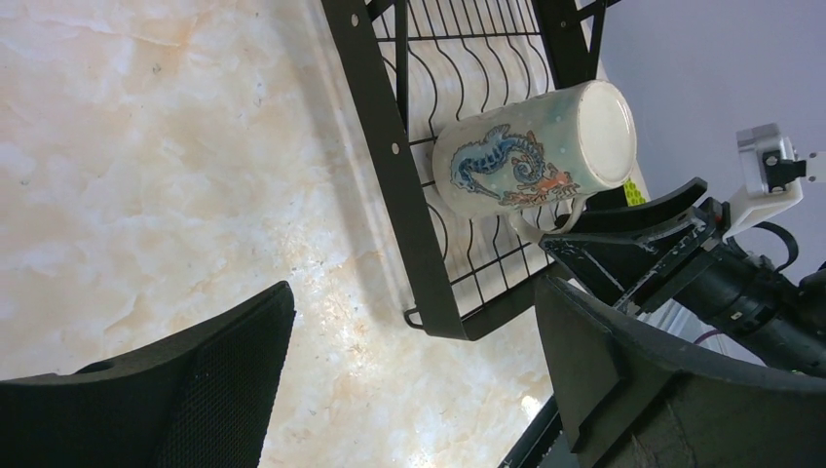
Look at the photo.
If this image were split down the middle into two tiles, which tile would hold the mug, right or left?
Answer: right
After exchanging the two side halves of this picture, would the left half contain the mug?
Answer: yes
